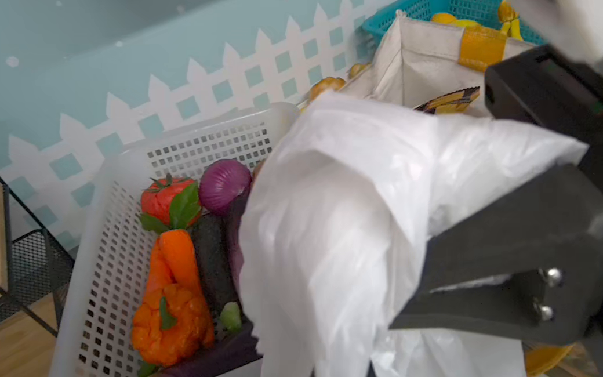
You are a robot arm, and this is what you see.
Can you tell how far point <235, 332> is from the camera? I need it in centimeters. 39.3
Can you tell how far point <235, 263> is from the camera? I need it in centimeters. 46.7
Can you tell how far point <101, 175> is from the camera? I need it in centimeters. 51.6
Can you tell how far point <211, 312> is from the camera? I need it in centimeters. 46.3
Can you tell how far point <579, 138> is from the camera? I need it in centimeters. 9.9
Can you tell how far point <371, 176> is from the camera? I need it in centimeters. 8.5
